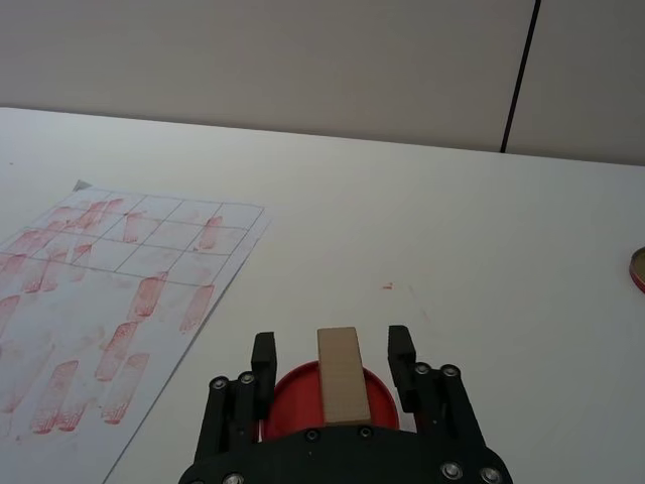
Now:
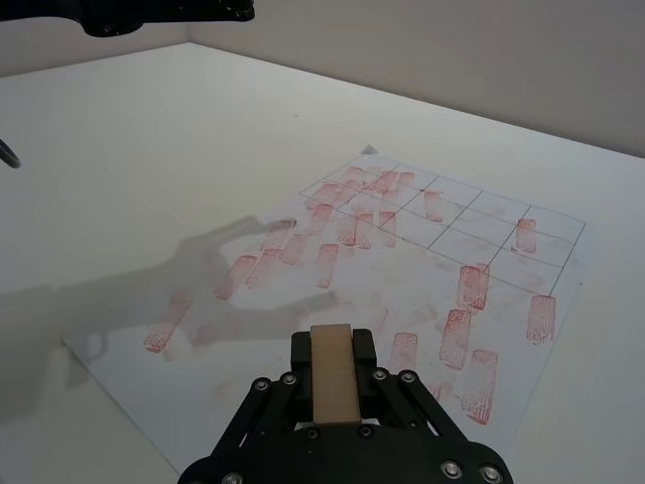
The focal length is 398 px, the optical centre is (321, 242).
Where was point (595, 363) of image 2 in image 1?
[234, 332]
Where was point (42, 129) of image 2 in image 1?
out of view
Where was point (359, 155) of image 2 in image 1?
[71, 193]
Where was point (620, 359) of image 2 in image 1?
[255, 322]
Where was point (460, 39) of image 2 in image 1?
[159, 60]
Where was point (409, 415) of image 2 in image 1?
on the gripper
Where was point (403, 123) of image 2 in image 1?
[127, 148]
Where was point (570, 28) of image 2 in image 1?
[235, 40]
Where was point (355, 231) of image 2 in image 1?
[43, 275]
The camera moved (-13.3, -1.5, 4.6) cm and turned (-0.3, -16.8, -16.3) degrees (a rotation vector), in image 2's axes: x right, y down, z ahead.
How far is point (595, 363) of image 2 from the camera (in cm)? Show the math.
In image 1: (234, 332)
Lens distortion: small
Corrected for the turn = (234, 332) rotated by (0.3, 16.8, 16.3) degrees = (330, 316)
Disparity in x = 330 - 595 = -265 px
Pixels from centre = 330 - 321 = 9 px
Depth = (focal length * move right - pixels from centre * move ahead) / disparity = (398 * (-13.3) - 9 * 4.6) / (-265) = (-5293.4 - 41.4) / (-265) = -5334.8 / (-265) = 20.1 cm
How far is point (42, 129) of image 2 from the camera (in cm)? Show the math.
In image 1: out of view, so can't triangulate
Estimated depth: about 44.7 cm
